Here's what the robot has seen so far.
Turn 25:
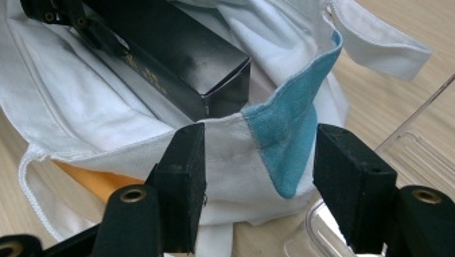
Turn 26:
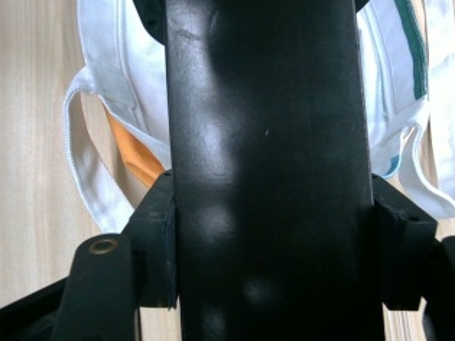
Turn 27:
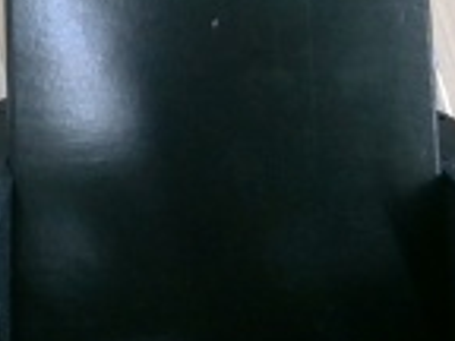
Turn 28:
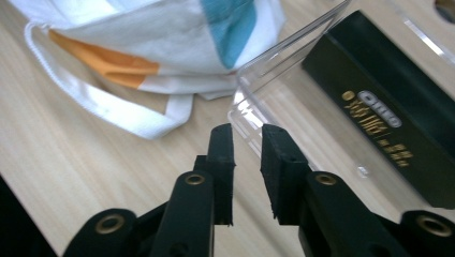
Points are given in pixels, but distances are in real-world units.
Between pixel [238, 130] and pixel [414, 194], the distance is 0.182 m.
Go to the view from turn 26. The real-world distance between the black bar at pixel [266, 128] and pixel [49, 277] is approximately 0.209 m.
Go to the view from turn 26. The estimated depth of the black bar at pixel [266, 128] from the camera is 0.076 m.
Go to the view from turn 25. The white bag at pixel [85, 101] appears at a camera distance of 0.230 m.
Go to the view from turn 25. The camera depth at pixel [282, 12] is 0.235 m.
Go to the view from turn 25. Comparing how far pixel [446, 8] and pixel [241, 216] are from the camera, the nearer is pixel [241, 216].
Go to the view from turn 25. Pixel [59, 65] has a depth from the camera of 0.236 m.
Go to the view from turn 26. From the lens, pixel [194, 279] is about 0.077 m away.
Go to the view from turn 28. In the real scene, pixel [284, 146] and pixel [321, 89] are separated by 0.188 m, point to point.
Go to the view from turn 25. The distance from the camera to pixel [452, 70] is 0.278 m.
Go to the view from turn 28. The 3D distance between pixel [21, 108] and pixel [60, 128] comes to 0.040 m.
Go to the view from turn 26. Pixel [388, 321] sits 0.257 m from the camera.
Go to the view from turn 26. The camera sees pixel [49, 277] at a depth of 0.217 m.
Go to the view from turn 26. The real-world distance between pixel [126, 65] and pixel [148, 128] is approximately 0.053 m.
